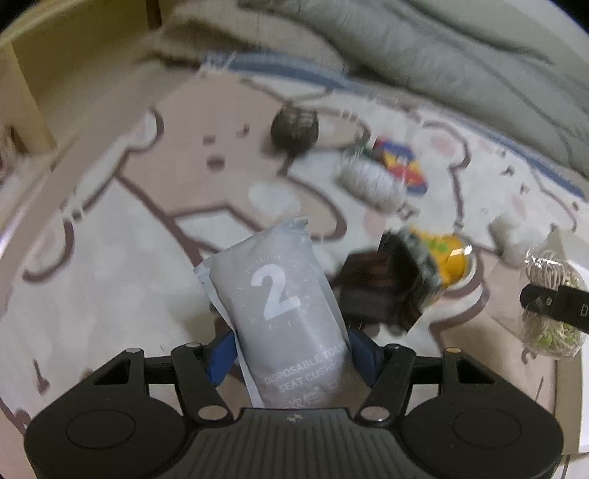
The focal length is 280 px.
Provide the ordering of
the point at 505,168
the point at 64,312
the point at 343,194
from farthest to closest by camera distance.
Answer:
1. the point at 505,168
2. the point at 343,194
3. the point at 64,312

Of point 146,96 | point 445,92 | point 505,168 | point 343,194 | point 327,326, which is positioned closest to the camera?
point 327,326

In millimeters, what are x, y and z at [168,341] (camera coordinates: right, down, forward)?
(-107, 62, 213)

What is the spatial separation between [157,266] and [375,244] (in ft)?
0.73

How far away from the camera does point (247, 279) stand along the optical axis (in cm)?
13.6

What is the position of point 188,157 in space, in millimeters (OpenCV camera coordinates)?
(-136, -142, 315)

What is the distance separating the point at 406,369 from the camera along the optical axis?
0.08m

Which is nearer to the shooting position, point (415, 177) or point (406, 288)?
point (406, 288)

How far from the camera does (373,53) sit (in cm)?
44.3

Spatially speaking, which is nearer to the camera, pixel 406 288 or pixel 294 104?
pixel 406 288

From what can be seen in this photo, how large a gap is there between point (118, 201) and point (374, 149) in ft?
1.13

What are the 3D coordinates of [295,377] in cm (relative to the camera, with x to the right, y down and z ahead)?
(0.0, 5.1, 12.2)

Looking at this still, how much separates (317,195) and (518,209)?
34.2 centimetres

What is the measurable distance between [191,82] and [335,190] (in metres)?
0.35

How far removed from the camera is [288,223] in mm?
151

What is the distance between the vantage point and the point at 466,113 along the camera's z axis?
48.4 cm

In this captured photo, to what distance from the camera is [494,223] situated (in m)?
0.29

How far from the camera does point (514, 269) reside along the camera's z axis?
10.81 inches

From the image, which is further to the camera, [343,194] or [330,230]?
[343,194]

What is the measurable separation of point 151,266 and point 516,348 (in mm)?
397

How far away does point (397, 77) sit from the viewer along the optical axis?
488 millimetres

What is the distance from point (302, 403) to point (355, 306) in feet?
0.41

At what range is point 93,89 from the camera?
42.9 centimetres
